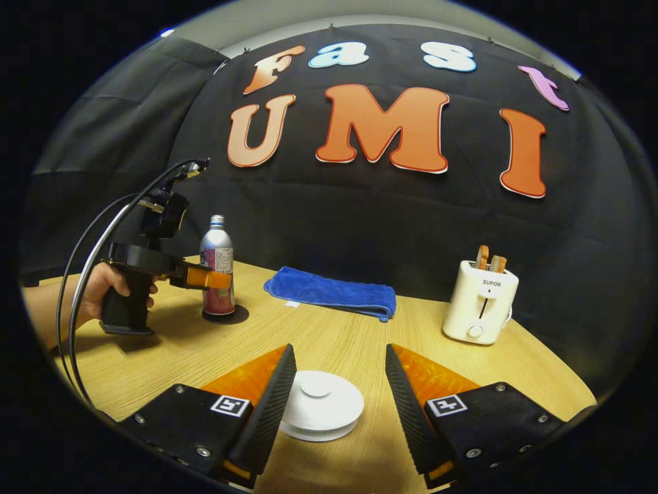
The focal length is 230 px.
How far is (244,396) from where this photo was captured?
3.02 inches

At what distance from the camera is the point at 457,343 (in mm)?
346

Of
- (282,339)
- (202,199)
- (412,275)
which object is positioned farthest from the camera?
(202,199)

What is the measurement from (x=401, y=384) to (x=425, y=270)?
0.52 meters

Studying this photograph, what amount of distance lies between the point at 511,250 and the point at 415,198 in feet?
1.05

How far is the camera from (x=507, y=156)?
0.39 metres

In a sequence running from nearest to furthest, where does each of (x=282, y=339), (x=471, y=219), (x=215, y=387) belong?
(x=215, y=387) → (x=282, y=339) → (x=471, y=219)

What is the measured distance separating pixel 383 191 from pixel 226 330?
1.705ft

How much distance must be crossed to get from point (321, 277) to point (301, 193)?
0.28 m

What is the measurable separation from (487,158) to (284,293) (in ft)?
2.22

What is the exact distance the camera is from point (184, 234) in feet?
2.83

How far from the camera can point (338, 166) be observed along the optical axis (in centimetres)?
57.7

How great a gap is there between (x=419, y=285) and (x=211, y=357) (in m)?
0.54

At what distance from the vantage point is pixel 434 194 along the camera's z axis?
50.6cm

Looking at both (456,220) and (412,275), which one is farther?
(412,275)

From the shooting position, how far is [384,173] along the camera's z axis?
0.54 metres

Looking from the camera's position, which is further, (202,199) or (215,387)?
(202,199)

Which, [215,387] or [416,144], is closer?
[215,387]

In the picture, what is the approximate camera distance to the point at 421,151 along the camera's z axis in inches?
19.31

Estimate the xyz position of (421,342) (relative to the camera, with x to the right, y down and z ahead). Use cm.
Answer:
(17.9, 21.0, 36.4)

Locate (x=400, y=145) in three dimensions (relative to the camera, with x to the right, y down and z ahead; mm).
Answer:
(188, -311, 506)

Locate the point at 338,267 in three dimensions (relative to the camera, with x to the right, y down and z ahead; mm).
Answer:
(27, 70, 645)

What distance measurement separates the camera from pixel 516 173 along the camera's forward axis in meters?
0.39
